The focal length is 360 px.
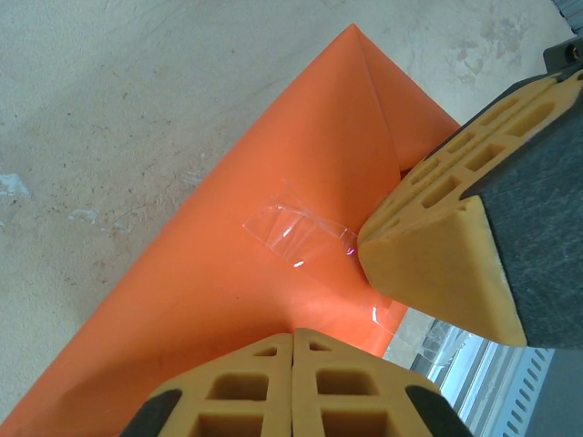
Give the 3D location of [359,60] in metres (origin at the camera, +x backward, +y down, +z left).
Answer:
(-0.116, -0.051, -0.024)

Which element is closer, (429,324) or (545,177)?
(545,177)

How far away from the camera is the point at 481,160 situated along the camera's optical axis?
0.084 meters

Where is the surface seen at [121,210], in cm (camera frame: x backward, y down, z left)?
(-22.0, -0.3, 10.3)

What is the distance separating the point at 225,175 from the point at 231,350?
0.148ft

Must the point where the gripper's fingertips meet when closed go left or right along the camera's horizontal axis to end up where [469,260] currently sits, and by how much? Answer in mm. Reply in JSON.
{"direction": "right", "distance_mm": 37}

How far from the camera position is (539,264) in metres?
0.069

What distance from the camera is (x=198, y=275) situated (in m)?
0.088

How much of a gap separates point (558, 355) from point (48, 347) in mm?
454

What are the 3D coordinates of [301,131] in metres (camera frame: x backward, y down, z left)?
(-0.102, -0.024, -0.004)

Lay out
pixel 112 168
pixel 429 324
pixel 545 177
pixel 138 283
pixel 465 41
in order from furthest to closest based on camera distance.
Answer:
pixel 465 41 → pixel 429 324 → pixel 112 168 → pixel 138 283 → pixel 545 177

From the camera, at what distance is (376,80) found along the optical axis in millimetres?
118

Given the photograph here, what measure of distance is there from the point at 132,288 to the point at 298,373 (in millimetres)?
45

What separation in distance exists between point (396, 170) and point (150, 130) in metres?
0.178

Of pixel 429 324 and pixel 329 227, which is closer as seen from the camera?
pixel 329 227

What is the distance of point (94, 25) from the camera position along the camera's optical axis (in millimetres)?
228

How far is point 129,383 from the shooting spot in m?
0.083

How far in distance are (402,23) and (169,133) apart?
0.827ft

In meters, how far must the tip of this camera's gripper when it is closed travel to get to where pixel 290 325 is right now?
0.005

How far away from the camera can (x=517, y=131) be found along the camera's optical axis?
3.19 inches

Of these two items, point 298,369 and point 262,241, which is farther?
point 262,241

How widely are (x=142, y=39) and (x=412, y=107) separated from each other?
0.202 m

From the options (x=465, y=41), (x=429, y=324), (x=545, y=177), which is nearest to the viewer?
(x=545, y=177)

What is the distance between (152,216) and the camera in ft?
0.744

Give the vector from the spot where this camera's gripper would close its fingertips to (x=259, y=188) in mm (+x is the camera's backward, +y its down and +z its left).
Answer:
(-2, -42, 8)

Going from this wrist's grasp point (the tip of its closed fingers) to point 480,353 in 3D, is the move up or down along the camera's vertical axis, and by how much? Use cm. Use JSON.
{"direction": "down", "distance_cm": 9.2}

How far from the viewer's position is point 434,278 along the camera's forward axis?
82 millimetres
